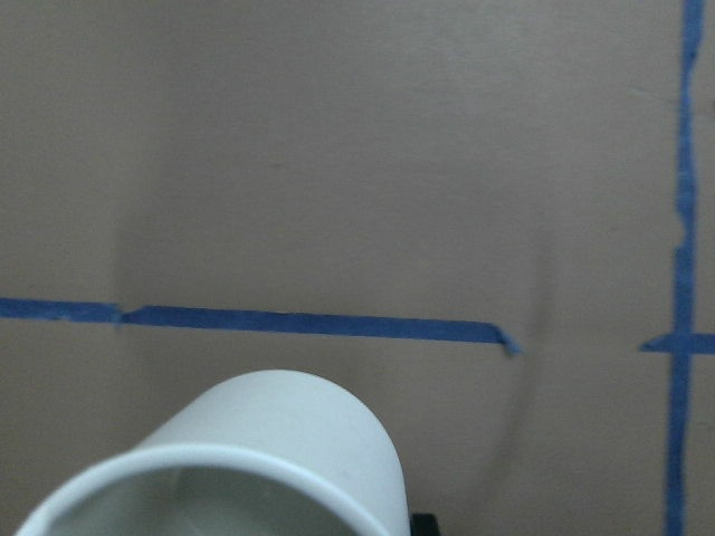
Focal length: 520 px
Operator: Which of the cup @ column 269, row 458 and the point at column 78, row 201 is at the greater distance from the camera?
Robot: Farther: the point at column 78, row 201
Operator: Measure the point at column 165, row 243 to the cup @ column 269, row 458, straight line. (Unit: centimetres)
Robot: roughly 16.6 cm
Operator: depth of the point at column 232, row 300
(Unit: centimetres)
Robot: I'd say 24.7 cm.
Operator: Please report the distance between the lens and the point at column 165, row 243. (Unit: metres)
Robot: The point at column 165, row 243 sits about 0.248 m away.
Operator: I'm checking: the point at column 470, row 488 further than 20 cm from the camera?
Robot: Yes
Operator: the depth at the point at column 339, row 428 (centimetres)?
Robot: Around 14.0 cm.
